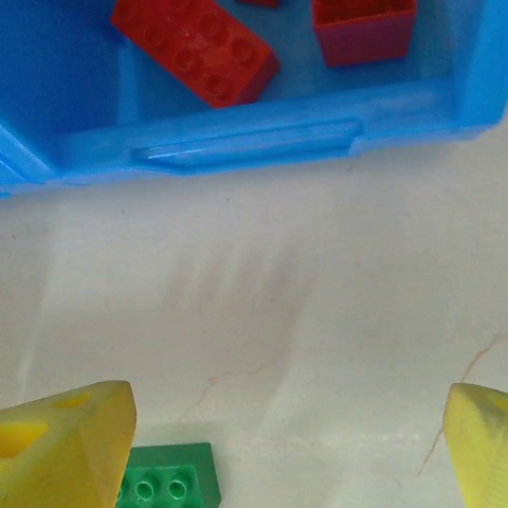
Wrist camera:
Operator: With the gripper at the image centre, which of its sides is less likely to bump the green brick at (165, 482), right or left?
a: left b: right
Robot: b
Operator: If you guide a person facing the camera toward the green brick at (165, 482) by clock directions, with 12 straight ahead, is it closer to 9 o'clock or 3 o'clock?
a: 9 o'clock b: 3 o'clock
Robot: b
